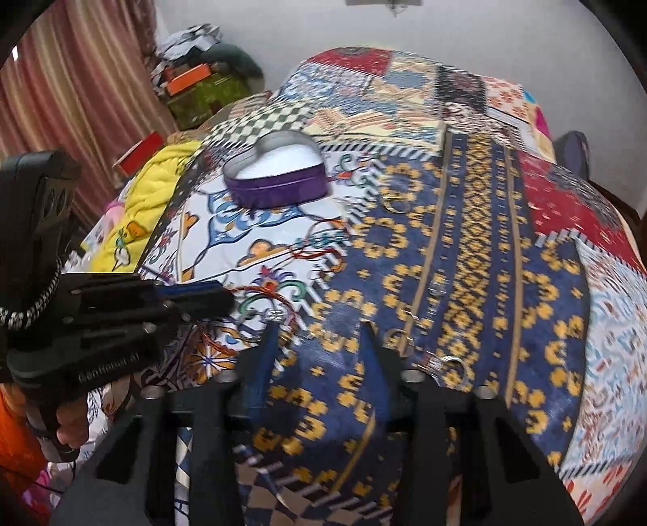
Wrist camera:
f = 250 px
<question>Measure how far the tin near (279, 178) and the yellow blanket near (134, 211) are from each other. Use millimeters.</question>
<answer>435 millimeters</answer>
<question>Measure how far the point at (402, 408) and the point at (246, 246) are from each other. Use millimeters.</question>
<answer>166 millimeters</answer>
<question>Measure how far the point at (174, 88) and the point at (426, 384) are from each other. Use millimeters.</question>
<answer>1752 millimeters</answer>
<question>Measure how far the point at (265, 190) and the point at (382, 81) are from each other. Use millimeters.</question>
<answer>557 millimeters</answer>
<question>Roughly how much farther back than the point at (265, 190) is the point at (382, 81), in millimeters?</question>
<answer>299 millimeters</answer>
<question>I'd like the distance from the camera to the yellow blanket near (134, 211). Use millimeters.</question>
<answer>428 millimeters</answer>
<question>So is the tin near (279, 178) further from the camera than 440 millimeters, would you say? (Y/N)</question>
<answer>N</answer>
